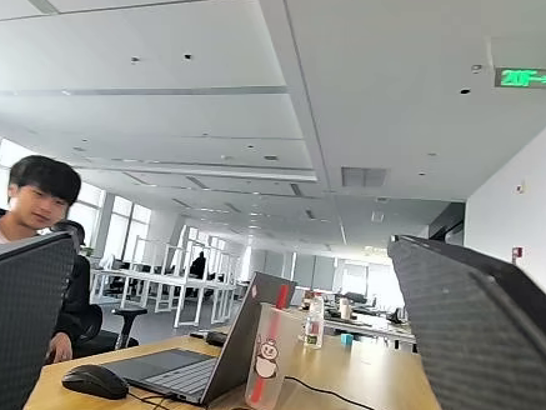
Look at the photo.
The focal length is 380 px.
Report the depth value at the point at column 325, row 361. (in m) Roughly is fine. 1.09m.
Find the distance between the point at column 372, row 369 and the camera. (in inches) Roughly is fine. 43in.
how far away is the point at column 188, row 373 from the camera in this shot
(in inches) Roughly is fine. 29in.
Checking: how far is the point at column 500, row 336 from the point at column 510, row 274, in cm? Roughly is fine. 1cm.
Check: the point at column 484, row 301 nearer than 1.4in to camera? No.
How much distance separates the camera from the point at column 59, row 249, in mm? 79mm.
